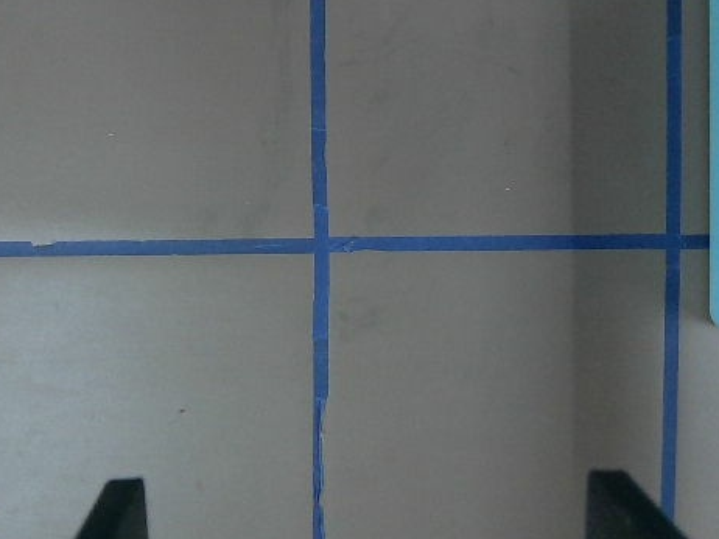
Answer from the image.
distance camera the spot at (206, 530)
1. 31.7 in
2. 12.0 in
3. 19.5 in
3
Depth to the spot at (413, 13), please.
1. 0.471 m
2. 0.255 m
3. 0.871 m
1
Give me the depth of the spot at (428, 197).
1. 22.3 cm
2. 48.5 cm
2
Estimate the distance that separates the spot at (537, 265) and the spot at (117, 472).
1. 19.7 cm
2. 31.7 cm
2
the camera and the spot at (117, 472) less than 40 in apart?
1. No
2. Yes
2
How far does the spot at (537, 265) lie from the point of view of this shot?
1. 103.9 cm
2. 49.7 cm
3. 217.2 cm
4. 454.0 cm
2
